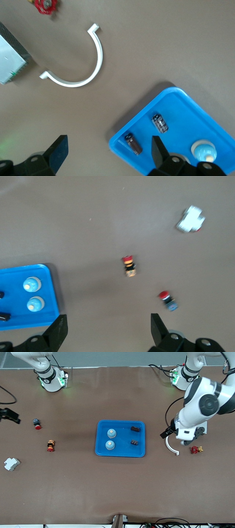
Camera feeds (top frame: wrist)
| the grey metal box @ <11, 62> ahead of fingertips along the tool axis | 19 centimetres. |
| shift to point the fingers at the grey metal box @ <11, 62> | Left by 25 centimetres; up by 11 centimetres. |
